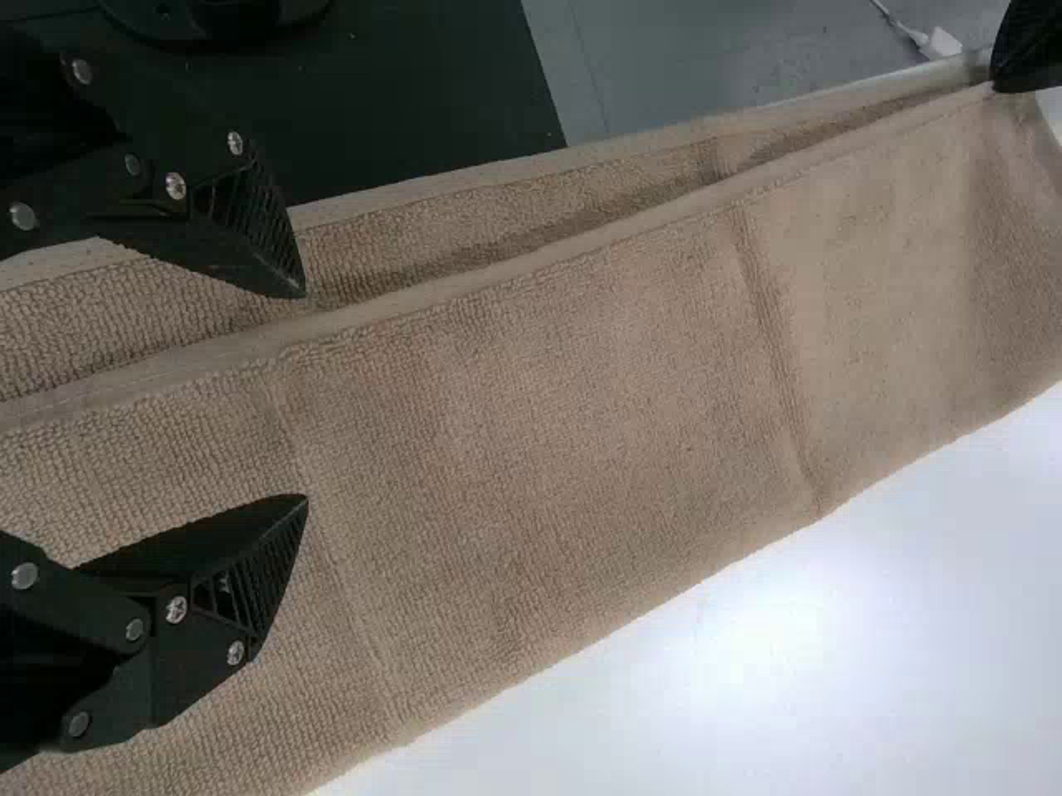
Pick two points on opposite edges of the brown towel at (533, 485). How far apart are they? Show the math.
Real size ≈ 14.8 cm
Opposite edges: (466, 268), (583, 645)
Apparent size = √((583 - 466)² + (645 - 268)²) = 395 px
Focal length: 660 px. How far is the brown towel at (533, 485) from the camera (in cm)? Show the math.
Distance = focal length × real size / apparent size = 660 × 14.8 / 395 = 24.7 cm
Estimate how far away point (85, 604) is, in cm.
10.4
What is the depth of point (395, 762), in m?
0.239
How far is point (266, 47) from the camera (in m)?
0.623
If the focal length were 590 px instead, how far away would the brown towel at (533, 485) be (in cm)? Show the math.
Distance = focal length × real size / apparent size = 590 × 14.8 / 395 = 22.1 cm
